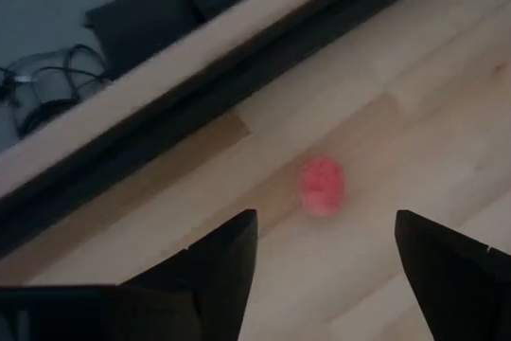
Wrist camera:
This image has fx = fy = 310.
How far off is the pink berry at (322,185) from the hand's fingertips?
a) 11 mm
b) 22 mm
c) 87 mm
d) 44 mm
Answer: d) 44 mm
